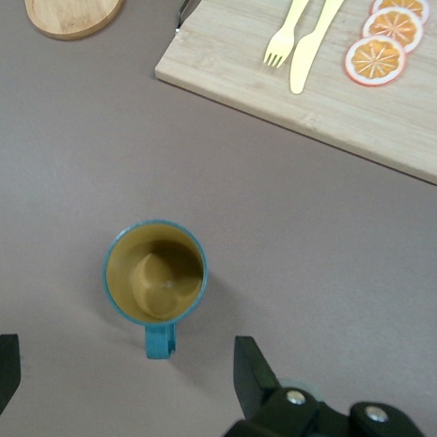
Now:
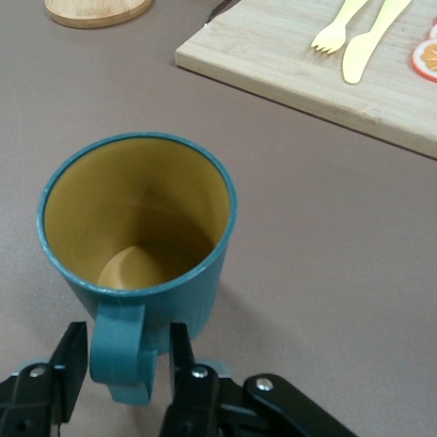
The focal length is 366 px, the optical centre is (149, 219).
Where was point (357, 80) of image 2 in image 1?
[300, 90]
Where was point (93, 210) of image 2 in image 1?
[125, 253]
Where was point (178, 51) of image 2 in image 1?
[156, 69]
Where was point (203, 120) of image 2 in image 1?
[184, 137]
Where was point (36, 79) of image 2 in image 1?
[44, 107]
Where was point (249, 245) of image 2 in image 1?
[224, 242]
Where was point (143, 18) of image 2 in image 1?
[119, 19]
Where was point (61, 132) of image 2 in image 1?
[79, 161]
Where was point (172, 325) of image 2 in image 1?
on the gripper
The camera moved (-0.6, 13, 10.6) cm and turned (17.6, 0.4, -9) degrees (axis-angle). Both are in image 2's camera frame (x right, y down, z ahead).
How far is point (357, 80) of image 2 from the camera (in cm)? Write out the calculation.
In image 1: (300, 90)
Lens distortion: small
Corrected for the turn = (300, 90) rotated by (-17.6, -0.4, 9) degrees = (299, 230)
Shift in y = 230 - 80 = 150 px
Pixels from centre = 230 - 219 = 11 px
Depth = (focal length * move down - pixels from centre * move ahead) / shift = (366 * 13 - 11 * 10.6) / 150 = (4758 - 116.6) / 150 = 4641.4 / 150 = 30.9 cm
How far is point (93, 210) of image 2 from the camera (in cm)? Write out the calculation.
In image 1: (125, 253)
Lens distortion: small
Corrected for the turn = (125, 253) rotated by (-17.6, -0.4, 9) degrees = (106, 368)
Shift in y = 368 - 210 = 158 px
Pixels from centre = 368 - 219 = 149 px
Depth = (focal length * move down - pixels from centre * move ahead) / shift = (366 * 13 - 149 * 10.6) / 158 = (4758 - 1579.4) / 158 = 3178.6 / 158 = 20.1 cm
